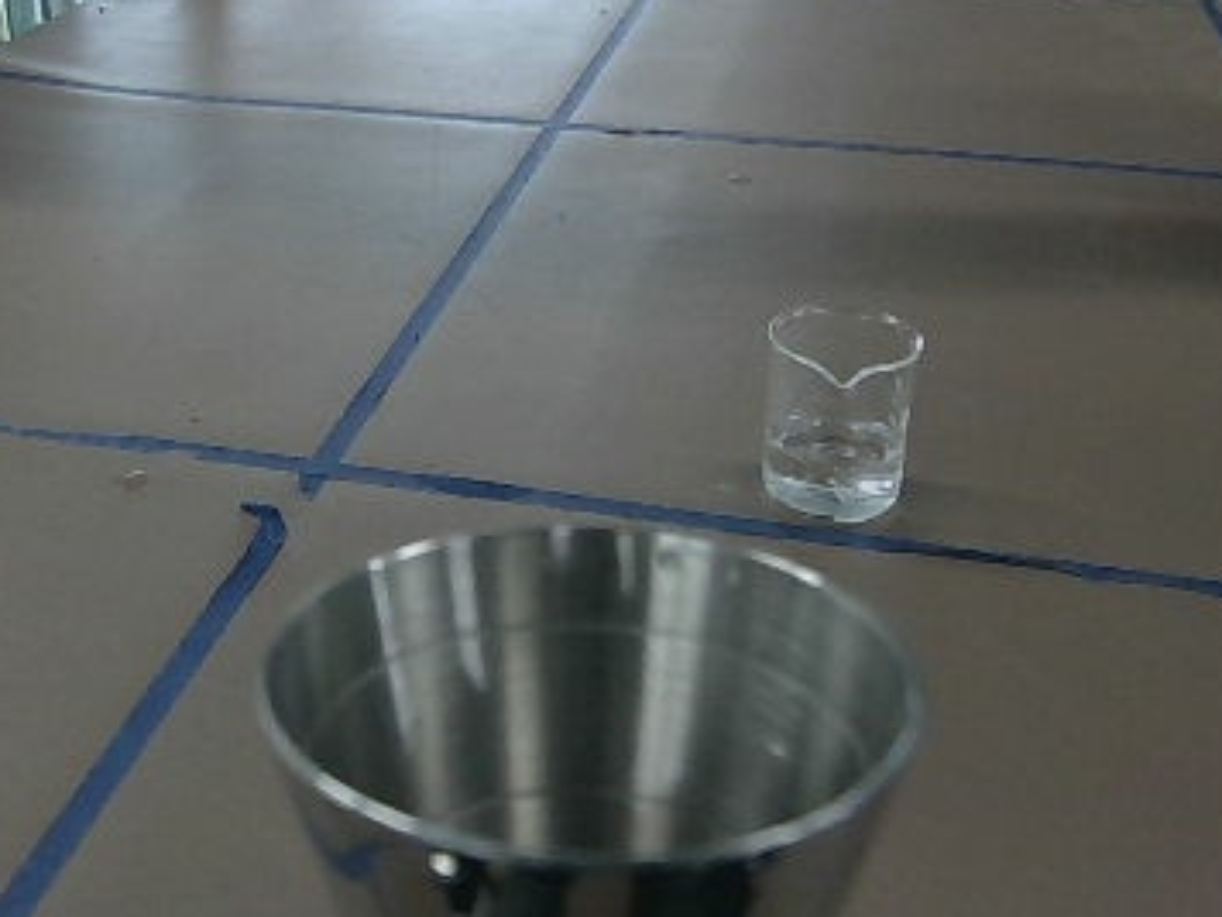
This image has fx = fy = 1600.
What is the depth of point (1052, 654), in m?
0.466
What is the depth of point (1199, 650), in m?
0.466
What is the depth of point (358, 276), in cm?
72.0
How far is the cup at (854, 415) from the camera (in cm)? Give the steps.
Physical size ≈ 4.5 cm
Opposite edges: (767, 405), (907, 422)
Size in pixels = √((907 − 767)² + (422 − 405)²) = 141 px
Distance from the camera = focal length × physical size ÷ size in pixels = 1600 × 4.5 ÷ 141 = 51.1 cm
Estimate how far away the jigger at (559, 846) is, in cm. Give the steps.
Physical size ≈ 5.9 cm
Opposite edges: (317, 846), (863, 846)
Size in pixels = 863 − 317 = 546 px
Distance from the camera = focal length × physical size ÷ size in pixels = 1600 × 5.9 ÷ 546 = 17.3 cm
